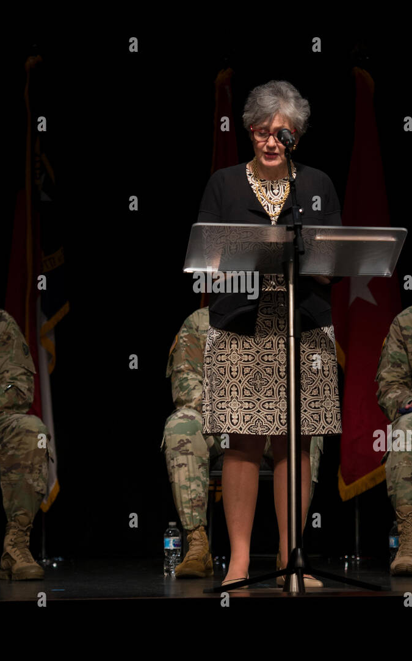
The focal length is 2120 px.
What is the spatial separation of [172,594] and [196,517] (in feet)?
7.36

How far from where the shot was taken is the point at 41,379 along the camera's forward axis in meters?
10.4

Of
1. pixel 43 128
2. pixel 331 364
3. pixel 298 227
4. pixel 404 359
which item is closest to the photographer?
pixel 298 227

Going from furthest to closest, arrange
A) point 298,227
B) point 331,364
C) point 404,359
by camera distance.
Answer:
point 404,359
point 331,364
point 298,227

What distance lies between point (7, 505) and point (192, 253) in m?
2.72

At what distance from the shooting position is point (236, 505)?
6.39 metres

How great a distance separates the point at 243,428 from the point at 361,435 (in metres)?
3.91

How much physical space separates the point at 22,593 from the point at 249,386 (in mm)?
921

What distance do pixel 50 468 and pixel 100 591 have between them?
139 inches

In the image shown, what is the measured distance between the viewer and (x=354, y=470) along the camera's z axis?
10094 millimetres

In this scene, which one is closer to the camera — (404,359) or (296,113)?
(296,113)

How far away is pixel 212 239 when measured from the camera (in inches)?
222

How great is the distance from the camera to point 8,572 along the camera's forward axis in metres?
7.98

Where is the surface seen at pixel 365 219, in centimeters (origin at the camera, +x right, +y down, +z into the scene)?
(80, -55, 1055)

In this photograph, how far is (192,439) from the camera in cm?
862

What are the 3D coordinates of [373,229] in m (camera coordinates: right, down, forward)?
(0.44, -0.27, 5.56)

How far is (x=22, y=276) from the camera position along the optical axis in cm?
1049

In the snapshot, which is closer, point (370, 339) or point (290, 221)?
point (290, 221)

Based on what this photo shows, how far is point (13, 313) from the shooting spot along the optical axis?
10454mm

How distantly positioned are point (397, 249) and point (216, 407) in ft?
3.05

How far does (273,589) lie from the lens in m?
6.20

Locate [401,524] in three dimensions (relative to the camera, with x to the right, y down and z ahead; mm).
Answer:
(744, 738, 8032)

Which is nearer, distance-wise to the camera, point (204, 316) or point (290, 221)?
point (290, 221)
